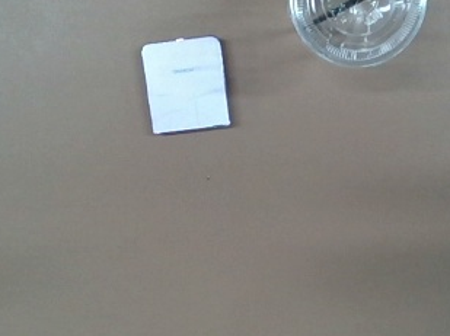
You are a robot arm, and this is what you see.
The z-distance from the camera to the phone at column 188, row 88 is 53.5 cm.
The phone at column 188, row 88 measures 7.6 cm across.
